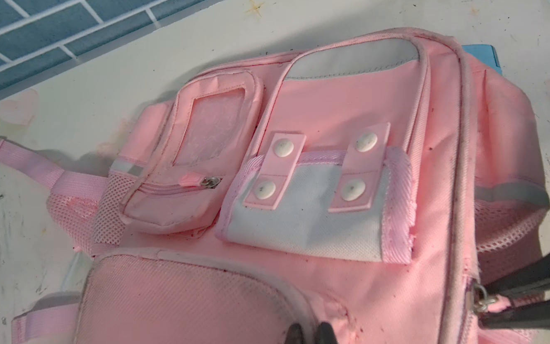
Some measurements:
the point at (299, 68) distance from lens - 9.7 inches.
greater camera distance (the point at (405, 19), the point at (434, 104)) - The point at (405, 19).
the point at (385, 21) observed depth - 15.0 inches.
